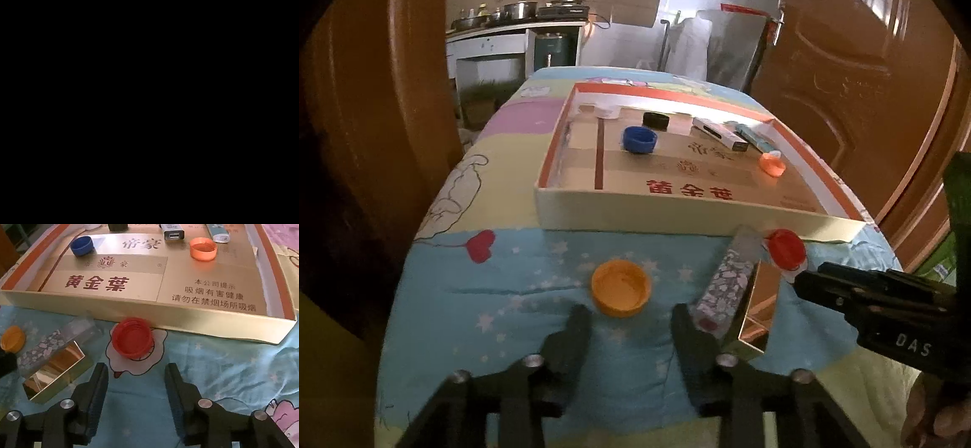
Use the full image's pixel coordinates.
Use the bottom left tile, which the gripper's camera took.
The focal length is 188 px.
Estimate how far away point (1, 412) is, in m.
0.126
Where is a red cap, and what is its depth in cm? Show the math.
Location: (132, 337)
Opposite edges: (132, 317), (132, 360)
Size in the image = 360 − 317 = 43 px
Actual size ≈ 3.3 cm
Depth = focal length × actual size ÷ size in the image = 188 × 3.3 ÷ 43 = 14.4 cm
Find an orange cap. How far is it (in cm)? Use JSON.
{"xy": [204, 249], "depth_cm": 18.5}
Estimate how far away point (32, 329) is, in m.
0.176
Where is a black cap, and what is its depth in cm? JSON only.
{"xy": [117, 225], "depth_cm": 24.5}
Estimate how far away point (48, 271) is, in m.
0.229
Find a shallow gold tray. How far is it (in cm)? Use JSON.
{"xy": [202, 324], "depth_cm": 12.7}
